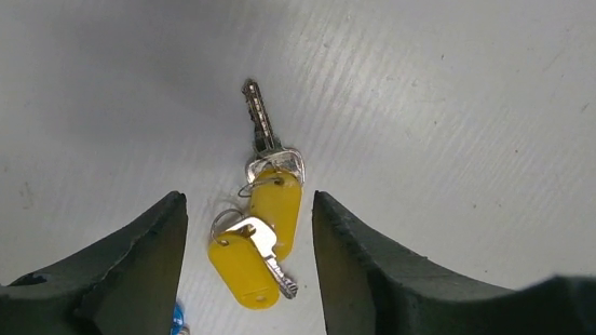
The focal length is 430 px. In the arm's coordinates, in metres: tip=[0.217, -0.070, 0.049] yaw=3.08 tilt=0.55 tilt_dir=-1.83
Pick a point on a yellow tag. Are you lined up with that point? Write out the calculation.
Yellow tag: pixel (275, 199)
Going straight down, the gripper lands at: (242, 161)
Gap right in the picture ≈ 0.014 m
Gap up in the picture ≈ -0.016 m
Picture right, in the arm's axes = (cos(yaw), sin(yaw)) = (cos(3.08), sin(3.08)) = (-0.998, 0.062)
Picture up, in the arm's axes = (-sin(yaw), cos(yaw)) = (-0.062, -0.998)
Move = gap right * picture right + gap up * picture up = 0.014 * (-0.998, 0.062) + (-0.016) * (-0.062, -0.998) = (-0.013, 0.017) m
Target = tip + move = (0.217, -0.070) + (-0.013, 0.017) = (0.204, -0.053) m
Length of the move = sqrt((-0.013)^2 + 0.017^2) = 0.021 m
Lined up (within 0.02 m)? 0.021 >= 0.02, so no
